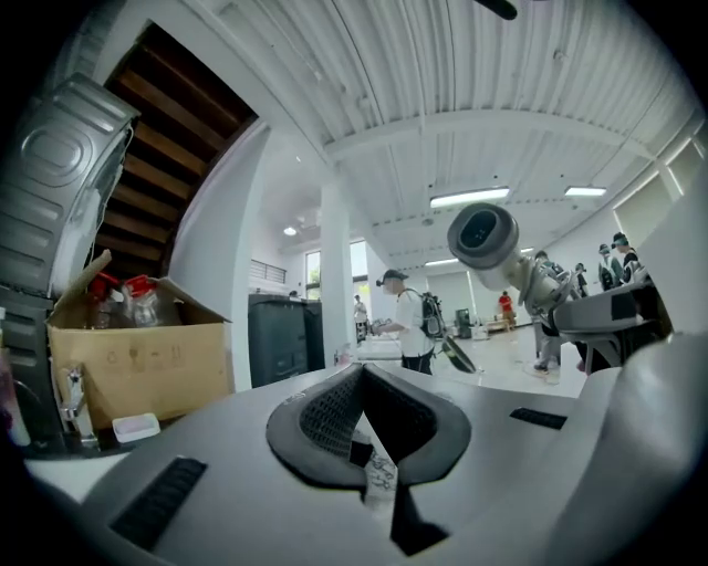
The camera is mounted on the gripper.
Query: What distance separates the spot at (485,234) from the camera in m?
Result: 0.14 m
Query: What distance is the person at (412,322) from the camera at in m?
Result: 1.41 m
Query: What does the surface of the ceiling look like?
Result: The ceiling has a ribbed pattern of long parallel ridges.
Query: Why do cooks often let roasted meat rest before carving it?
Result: Resting helps the meat hold on to its juices, so less runs out when it is cut.
Query: Now determine: the spot at pixel (483,187) or the spot at pixel (306,129), which is farther from the camera?
Result: The spot at pixel (483,187)
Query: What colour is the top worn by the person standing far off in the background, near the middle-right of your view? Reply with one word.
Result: Red
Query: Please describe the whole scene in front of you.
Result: I see a bright indoor room with white walls and ceiling lights, where several people are standing around, some wearing caps. On the left there is an open box with clear and red items inside, and on the right there is a pale robotic-looking arm. Part of a grey device with a dark-lined opening fills the bottom of my view.
